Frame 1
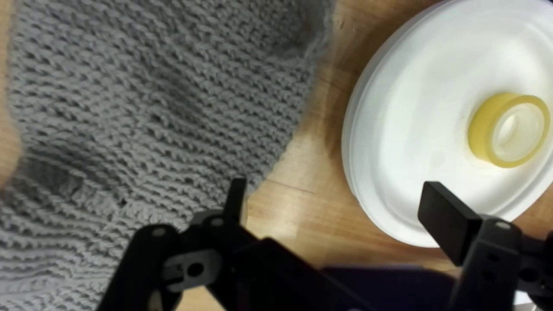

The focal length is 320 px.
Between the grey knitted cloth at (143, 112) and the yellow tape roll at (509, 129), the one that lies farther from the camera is the yellow tape roll.
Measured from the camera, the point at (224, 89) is 16.2 centimetres away.
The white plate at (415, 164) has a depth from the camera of 20.0 centimetres.
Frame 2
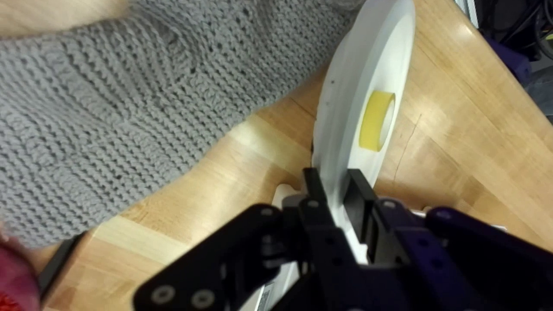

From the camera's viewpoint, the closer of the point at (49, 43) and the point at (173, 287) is the point at (173, 287).
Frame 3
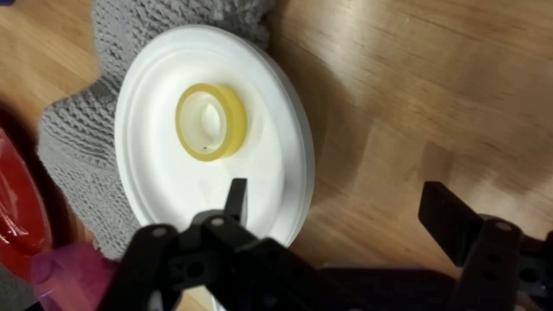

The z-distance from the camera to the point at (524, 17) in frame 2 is 42.1 centimetres.
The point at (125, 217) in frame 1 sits 17.4 centimetres from the camera.
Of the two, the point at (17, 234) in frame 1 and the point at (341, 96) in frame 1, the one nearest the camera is the point at (17, 234) in frame 1.
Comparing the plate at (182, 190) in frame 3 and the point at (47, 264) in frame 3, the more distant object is the point at (47, 264) in frame 3.
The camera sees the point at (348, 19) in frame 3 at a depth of 16.7 centimetres.
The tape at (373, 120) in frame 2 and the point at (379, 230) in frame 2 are 10.0 centimetres apart.
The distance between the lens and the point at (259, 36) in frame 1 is 15.8 centimetres.
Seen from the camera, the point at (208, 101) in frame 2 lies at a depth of 22.8 centimetres.
